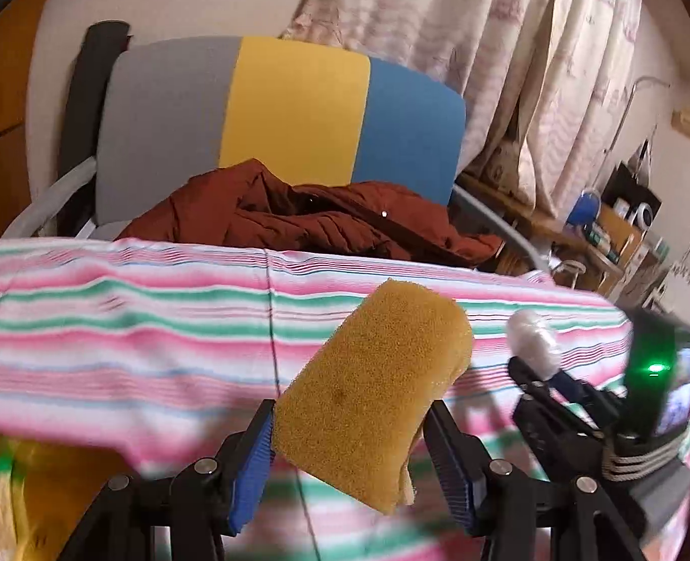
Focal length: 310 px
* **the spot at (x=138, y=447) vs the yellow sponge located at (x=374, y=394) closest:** the yellow sponge located at (x=374, y=394)
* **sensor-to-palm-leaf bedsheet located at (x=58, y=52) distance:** not in frame
